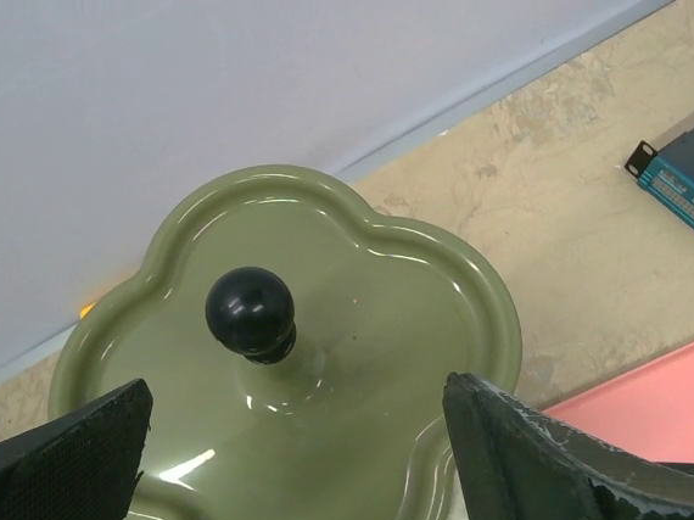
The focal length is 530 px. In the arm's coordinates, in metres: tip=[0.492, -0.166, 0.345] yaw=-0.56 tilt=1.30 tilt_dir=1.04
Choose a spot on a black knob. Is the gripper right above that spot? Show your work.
Black knob: pixel (251, 325)
Where the gripper would land: (333, 441)
Offset right in the image ~ -0.020 m
Offset up in the image ~ 0.024 m
Image right, in the arm's axes = (cos(yaw), sin(yaw)) = (cos(-0.56), sin(-0.56)) = (0.847, -0.531)
Image up, in the arm's axes = (-sin(yaw), cos(yaw)) = (0.531, 0.847)
Move = offset right * image right + offset up * image up = -0.020 * (0.847, -0.531) + 0.024 * (0.531, 0.847) = (-0.004, 0.031) m
Target = tip + move = (0.492, -0.166) + (-0.004, 0.031) = (0.488, -0.135) m
Length of the move = sqrt((-0.004)**2 + 0.031**2) = 0.031 m
Lined up (within 0.02 m)? 0.031 >= 0.02, so no
